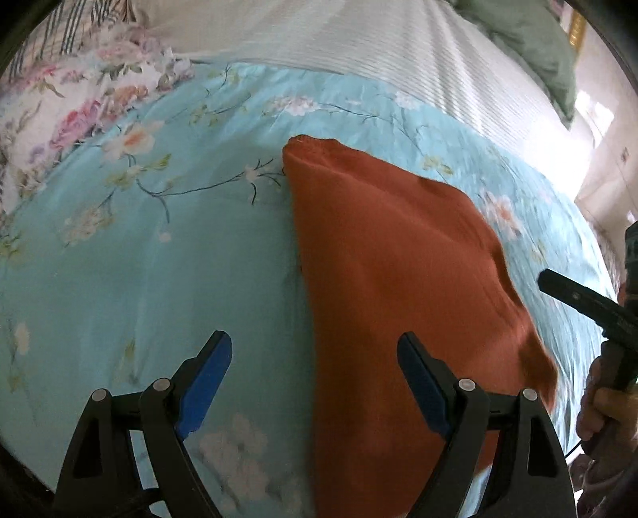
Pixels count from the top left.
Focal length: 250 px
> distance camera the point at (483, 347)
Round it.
6 inches.
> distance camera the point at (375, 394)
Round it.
4 inches.
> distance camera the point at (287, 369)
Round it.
6 inches.
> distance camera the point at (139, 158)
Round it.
8 inches.
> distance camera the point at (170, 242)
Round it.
7 inches.
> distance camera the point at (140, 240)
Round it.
7 inches.
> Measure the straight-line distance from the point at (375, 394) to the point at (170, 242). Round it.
7 inches.
